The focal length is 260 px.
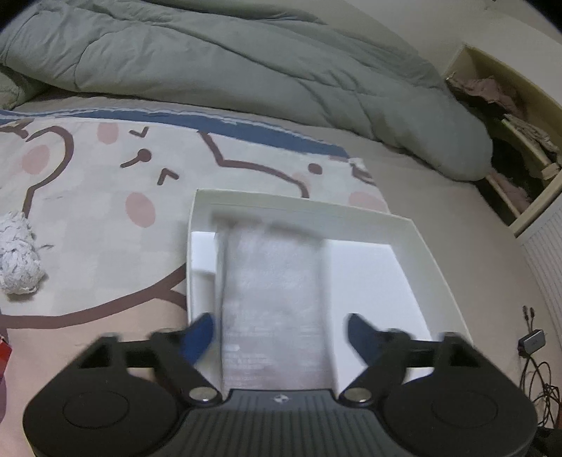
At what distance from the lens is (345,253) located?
300 millimetres

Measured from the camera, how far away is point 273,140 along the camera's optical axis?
0.397m

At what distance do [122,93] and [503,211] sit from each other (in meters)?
1.334

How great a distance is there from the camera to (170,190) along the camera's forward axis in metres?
0.259

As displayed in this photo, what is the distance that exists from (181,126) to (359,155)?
1.286 ft

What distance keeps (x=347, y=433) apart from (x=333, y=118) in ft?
2.088

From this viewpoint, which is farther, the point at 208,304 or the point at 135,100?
the point at 135,100

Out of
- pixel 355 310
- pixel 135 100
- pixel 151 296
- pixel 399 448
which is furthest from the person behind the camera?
pixel 135 100

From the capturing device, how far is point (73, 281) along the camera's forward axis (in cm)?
16.5

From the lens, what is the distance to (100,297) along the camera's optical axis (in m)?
0.170

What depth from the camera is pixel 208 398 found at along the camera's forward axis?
0.194ft

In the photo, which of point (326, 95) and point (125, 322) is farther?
point (326, 95)

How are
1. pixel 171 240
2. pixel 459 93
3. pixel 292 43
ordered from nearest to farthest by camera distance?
pixel 171 240 → pixel 292 43 → pixel 459 93

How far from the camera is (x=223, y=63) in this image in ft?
1.314

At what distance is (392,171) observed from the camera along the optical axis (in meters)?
0.567

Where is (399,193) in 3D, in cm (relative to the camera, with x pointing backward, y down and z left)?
(-50.6, -13.4, -25.2)

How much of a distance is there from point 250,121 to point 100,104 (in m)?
0.288

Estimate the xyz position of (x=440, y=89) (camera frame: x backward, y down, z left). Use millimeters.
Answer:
(-822, -742, -707)

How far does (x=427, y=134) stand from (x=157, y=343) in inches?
33.66

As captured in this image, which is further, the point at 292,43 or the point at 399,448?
the point at 292,43

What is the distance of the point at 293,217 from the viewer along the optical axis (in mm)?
263

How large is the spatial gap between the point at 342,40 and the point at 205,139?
0.699 meters

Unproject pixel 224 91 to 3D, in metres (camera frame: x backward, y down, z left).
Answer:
(-0.420, -0.316, 0.108)
